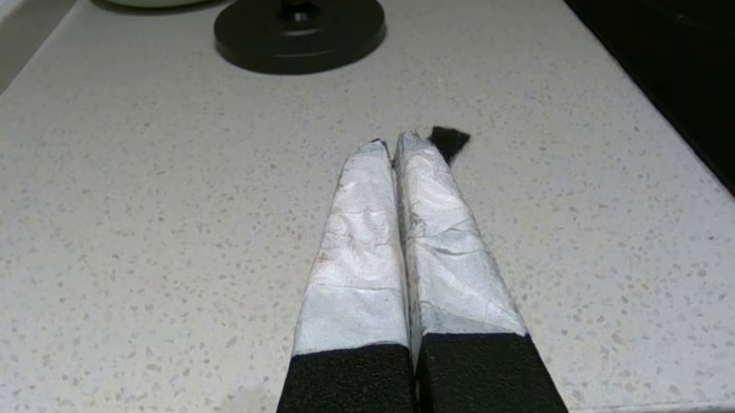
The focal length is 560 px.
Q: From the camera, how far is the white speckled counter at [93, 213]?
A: Roughly 28.8 cm.
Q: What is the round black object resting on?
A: The round black object is resting on the pale speckled counter.
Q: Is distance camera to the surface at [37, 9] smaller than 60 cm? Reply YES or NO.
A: YES
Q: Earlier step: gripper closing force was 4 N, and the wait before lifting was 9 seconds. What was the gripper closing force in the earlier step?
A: The gripper closing force was 4 N.
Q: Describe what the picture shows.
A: A gripper with two jaws wrapped in whitish and black material reaches over a pale speckled surface, with a round black object at the back and a small dark piece near the jaw tips.
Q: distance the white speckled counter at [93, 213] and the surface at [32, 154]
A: Around 7.9 cm, point to point.
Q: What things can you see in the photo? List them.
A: Gripper jaws, speckled counter, round black base, small black scrap, glossy black surface
